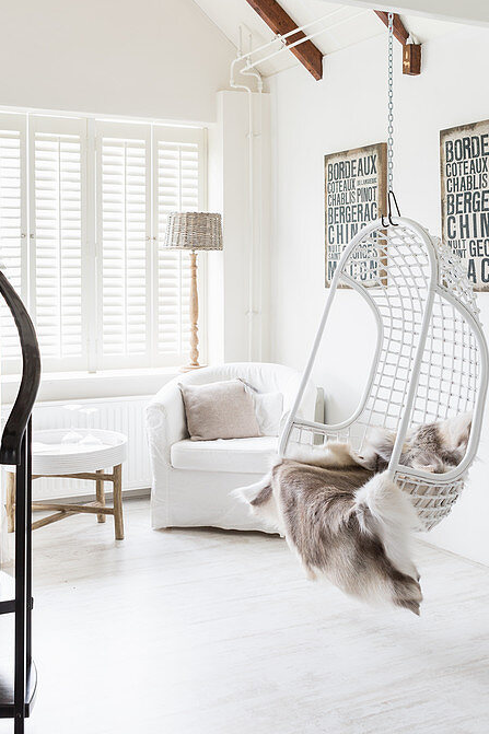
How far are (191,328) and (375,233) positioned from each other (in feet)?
4.21

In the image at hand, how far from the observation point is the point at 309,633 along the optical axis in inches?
129

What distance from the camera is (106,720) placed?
104 inches

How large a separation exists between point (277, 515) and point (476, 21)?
2112mm

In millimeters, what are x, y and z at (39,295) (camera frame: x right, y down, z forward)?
(-1227, -427, 4991)

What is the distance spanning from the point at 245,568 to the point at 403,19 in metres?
2.79

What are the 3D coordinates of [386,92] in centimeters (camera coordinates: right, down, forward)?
(76, -146, 437)

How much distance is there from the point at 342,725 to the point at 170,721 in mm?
515

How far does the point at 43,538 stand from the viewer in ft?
14.4

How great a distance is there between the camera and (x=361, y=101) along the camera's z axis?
455cm

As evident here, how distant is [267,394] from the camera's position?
4.84 meters

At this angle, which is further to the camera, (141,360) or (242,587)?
(141,360)

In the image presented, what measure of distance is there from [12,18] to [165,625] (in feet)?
11.1

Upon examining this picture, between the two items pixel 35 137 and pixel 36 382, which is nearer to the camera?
pixel 36 382

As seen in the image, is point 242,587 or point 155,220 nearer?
point 242,587

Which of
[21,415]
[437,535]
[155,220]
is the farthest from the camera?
[155,220]

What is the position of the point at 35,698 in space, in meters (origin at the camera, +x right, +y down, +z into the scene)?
(-0.63, 0.99, 2.64)

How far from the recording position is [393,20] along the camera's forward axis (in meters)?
4.13

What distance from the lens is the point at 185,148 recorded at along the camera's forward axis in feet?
17.6

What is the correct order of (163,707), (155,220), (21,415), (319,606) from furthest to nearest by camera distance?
(155,220) → (319,606) → (163,707) → (21,415)

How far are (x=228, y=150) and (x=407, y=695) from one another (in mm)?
3472

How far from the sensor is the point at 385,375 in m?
3.84

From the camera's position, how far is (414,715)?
2.70m
